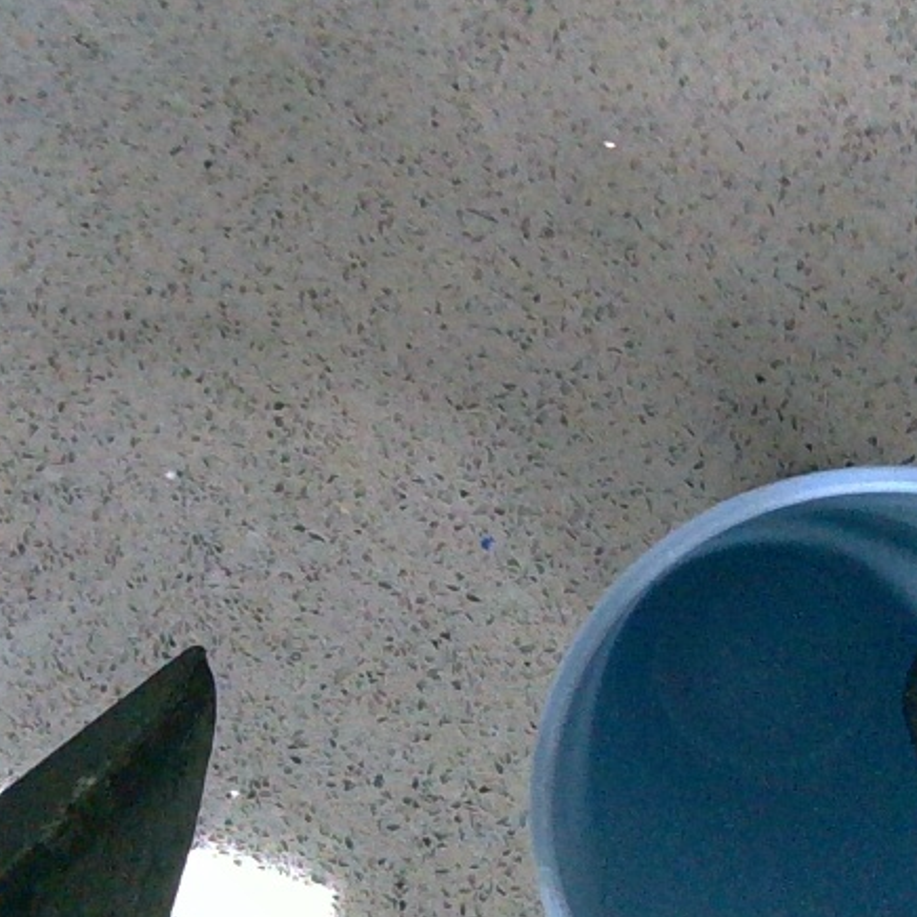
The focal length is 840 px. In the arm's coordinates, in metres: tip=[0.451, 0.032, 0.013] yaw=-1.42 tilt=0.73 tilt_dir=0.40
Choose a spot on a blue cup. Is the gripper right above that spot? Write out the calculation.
Blue cup: pixel (812, 613)
Spot straight below the gripper: (545, 676)
Offset right in the image: about 0.047 m
Offset up in the image: about 0.013 m
Image right, in the arm's axes = (cos(yaw), sin(yaw)) = (cos(-1.42), sin(-1.42)) = (0.150, -0.989)
Image up, in the arm's axes = (-sin(yaw), cos(yaw)) = (0.989, 0.150)
Move = offset right * image right + offset up * image up = 0.047 * (0.150, -0.989) + 0.013 * (0.989, 0.150) = (0.020, -0.045) m
New position = tip + move = (0.451, 0.032) + (0.020, -0.045) = (0.471, -0.013) m
Distance to move = sqrt(0.020^2 + (-0.045)^2) = 0.049 m
Lined up (within 0.02 m)? 0.049 >= 0.02, so no
